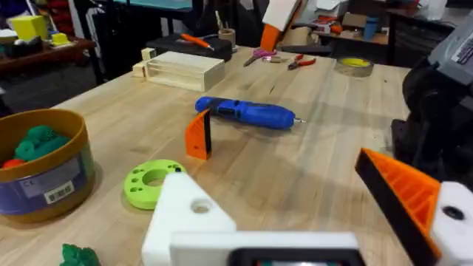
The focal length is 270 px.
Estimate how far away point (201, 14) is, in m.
1.723
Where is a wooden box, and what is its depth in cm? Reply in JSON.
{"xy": [181, 70], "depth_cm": 68.8}
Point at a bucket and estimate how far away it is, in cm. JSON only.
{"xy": [44, 184], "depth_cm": 31.0}
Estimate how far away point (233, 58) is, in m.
0.912
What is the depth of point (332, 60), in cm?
89.7
